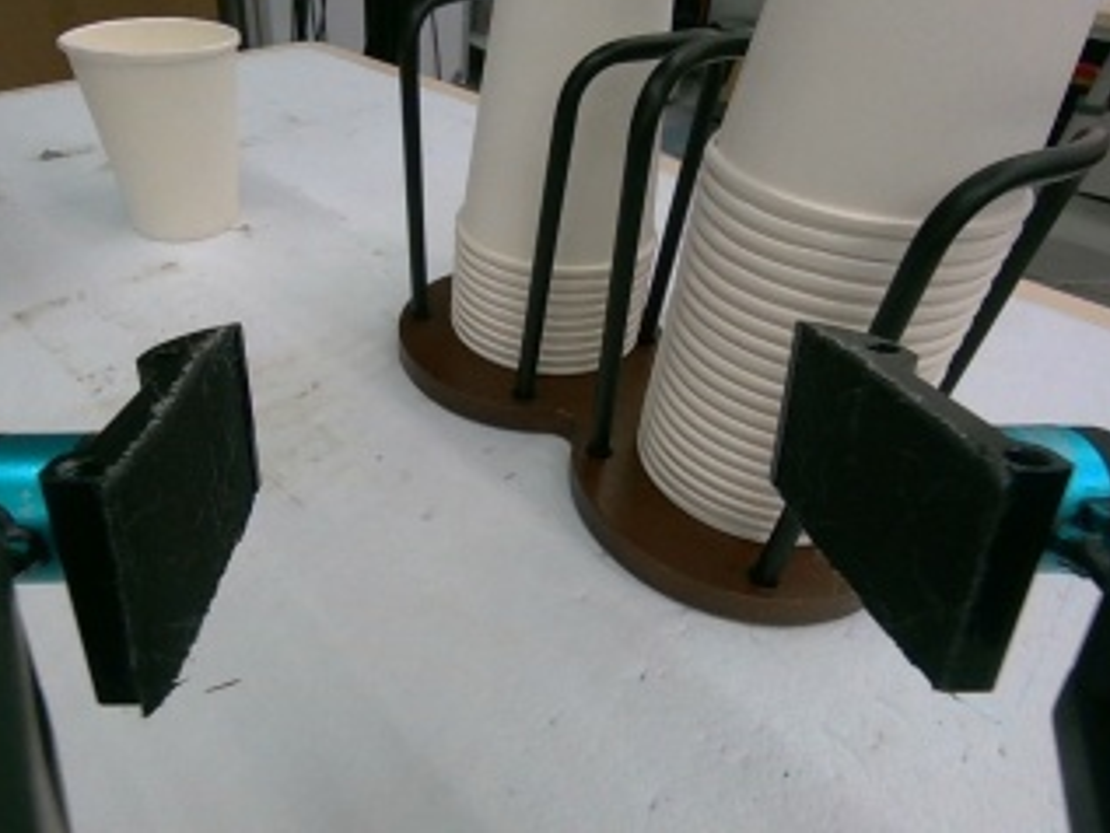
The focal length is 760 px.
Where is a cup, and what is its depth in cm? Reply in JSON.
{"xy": [152, 64], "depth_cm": 32.5}
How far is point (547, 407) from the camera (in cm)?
26.8
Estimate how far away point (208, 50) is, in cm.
33.3
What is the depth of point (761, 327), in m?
0.186
